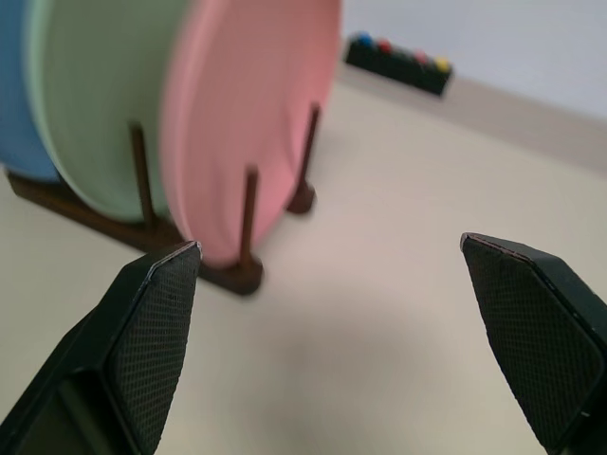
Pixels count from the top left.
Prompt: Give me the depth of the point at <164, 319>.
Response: About 3.0 in.

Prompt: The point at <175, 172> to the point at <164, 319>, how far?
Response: About 3.4 in.

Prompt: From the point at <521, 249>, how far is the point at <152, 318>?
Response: About 3.0 in.

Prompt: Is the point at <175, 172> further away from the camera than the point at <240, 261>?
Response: No.

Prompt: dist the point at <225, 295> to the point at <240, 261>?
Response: About 1.0 in.

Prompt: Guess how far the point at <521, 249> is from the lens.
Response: About 3.1 in.

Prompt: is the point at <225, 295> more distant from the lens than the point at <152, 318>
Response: Yes.

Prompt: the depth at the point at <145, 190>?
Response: About 8.5 in.

